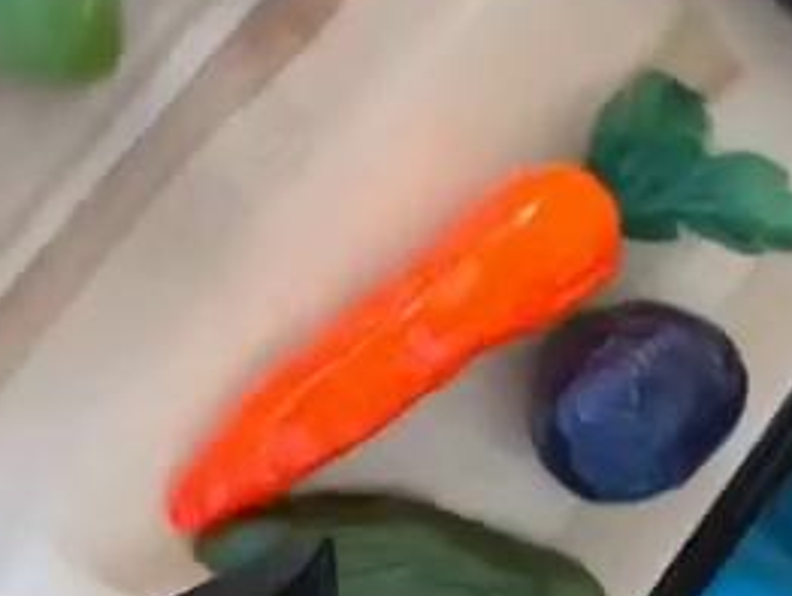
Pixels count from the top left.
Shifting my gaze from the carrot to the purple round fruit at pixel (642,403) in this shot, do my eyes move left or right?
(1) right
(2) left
1
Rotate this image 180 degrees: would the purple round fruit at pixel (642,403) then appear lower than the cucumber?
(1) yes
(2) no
1
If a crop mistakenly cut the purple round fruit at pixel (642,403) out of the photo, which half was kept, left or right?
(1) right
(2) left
2
